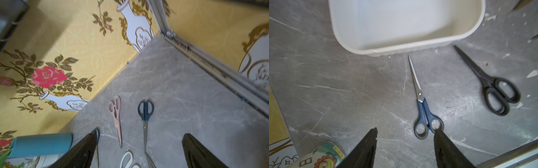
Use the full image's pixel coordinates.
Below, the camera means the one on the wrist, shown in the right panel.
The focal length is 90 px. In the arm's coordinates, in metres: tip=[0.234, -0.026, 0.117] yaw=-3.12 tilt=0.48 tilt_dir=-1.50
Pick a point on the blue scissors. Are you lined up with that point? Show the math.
Blue scissors: at (422, 101)
Spot straight below the gripper: (405, 105)
Offset right in the picture ~ 0.036 m
Offset up in the picture ~ 0.009 m
Picture right, in the arm's axes = (cos(yaw), sin(yaw)) = (cos(-3.12), sin(-3.12)) = (-1.000, -0.022)
Picture up, in the arm's axes = (-sin(yaw), cos(yaw)) = (0.022, -1.000)
Move = offset right * picture right + offset up * picture up = 0.036 * (-1.000, -0.022) + 0.009 * (0.022, -1.000) = (-0.036, -0.010) m
Goal = tip + move = (0.234, -0.026) + (-0.036, -0.010) = (0.198, -0.036) m
Distance to move = sqrt((-0.036)**2 + (-0.010)**2) = 0.037 m
Lined up (within 0.02 m)? 0.037 >= 0.02, so no
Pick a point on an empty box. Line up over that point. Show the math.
Empty box: at (473, 29)
Spot straight below the gripper: (405, 105)
Offset right in the picture ~ 0.108 m
Offset up in the picture ~ 0.128 m
Picture right, in the arm's axes = (cos(yaw), sin(yaw)) = (cos(-3.12), sin(-3.12)) = (-1.000, -0.022)
Picture up, in the arm's axes = (-sin(yaw), cos(yaw)) = (0.022, -1.000)
Move = offset right * picture right + offset up * picture up = 0.108 * (-1.000, -0.022) + 0.128 * (0.022, -1.000) = (-0.105, -0.130) m
Goal = tip + move = (0.234, -0.026) + (-0.105, -0.130) = (0.129, -0.156) m
Distance to move = sqrt((-0.105)**2 + (-0.130)**2) = 0.167 m
Lined up before the move (within 0.02 m)? 0.167 >= 0.02, so no
